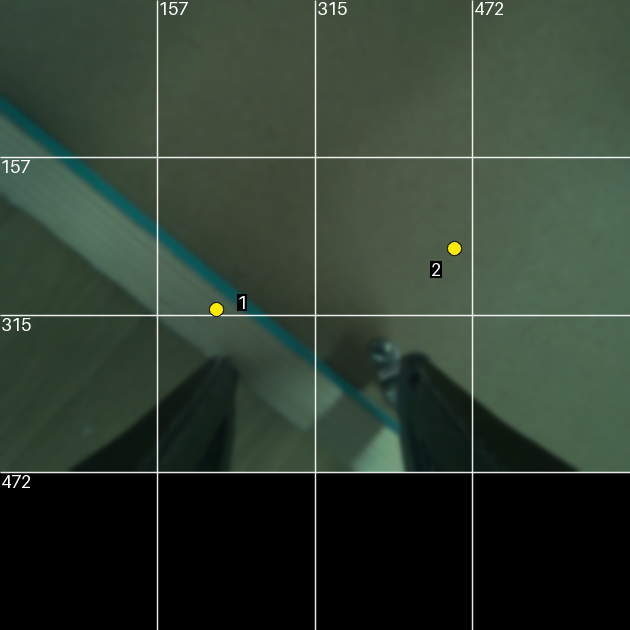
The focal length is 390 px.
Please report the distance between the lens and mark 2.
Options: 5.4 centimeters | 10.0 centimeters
10.0 centimeters
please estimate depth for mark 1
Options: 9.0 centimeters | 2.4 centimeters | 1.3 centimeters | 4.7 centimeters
9.0 centimeters
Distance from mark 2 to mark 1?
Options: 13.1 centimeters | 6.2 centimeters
6.2 centimeters
